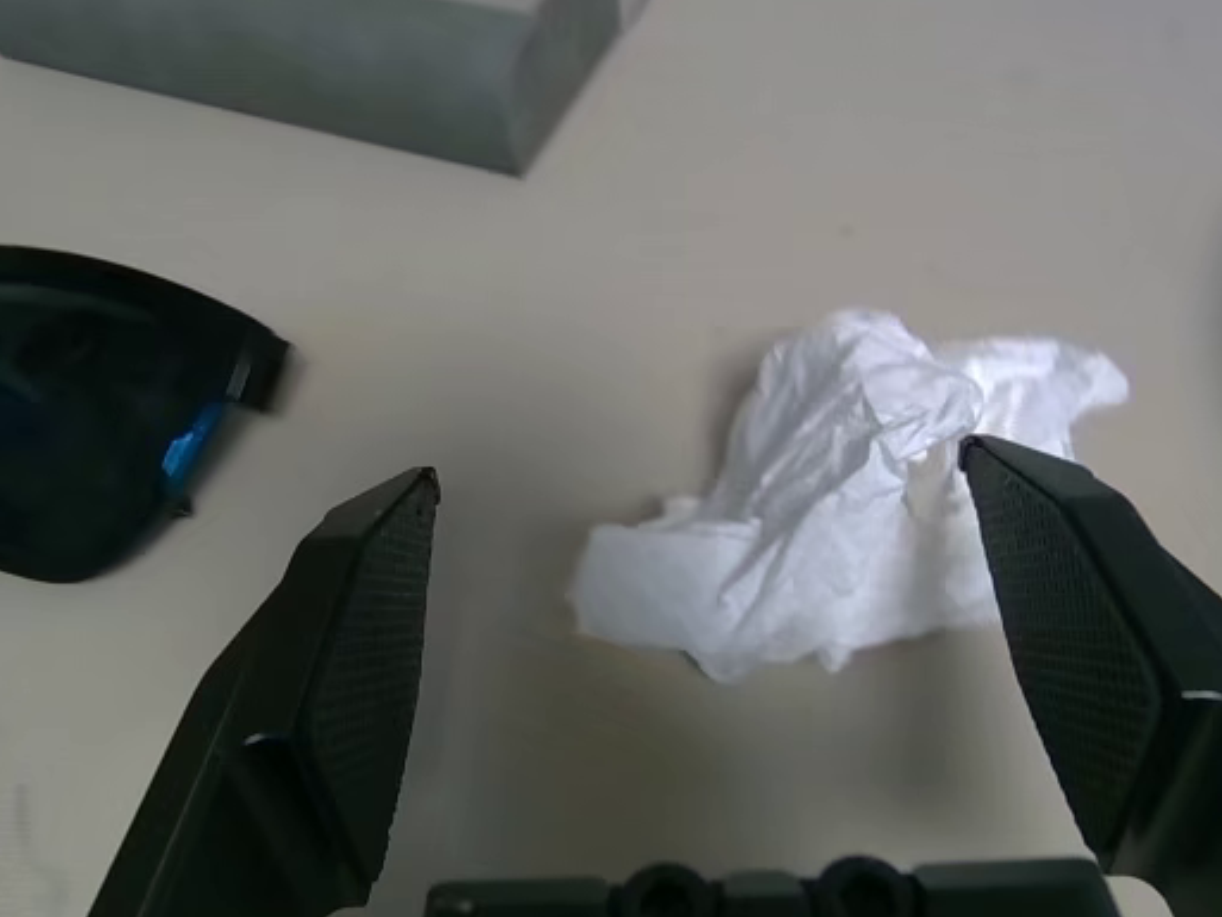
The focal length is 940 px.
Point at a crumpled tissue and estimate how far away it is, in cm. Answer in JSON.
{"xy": [834, 496], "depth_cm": 14.2}
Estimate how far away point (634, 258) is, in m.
0.192
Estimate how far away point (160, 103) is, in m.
0.219
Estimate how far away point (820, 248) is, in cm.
19.3
